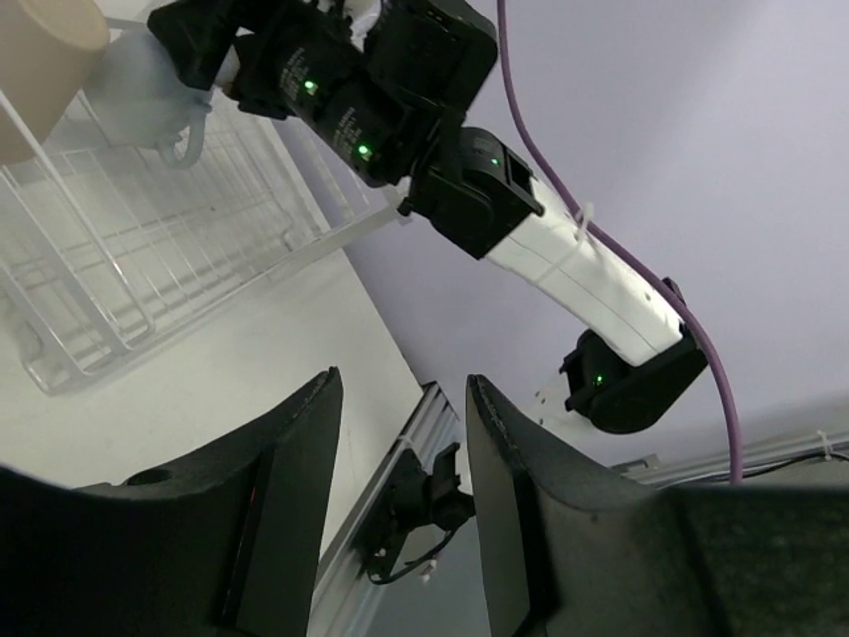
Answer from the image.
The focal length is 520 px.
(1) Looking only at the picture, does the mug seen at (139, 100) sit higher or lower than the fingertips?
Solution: higher
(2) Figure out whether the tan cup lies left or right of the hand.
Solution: left
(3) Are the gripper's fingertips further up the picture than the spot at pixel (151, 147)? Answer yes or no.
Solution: no
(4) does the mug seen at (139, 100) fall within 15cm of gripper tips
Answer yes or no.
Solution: no
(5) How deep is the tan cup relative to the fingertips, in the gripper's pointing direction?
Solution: 25.3cm
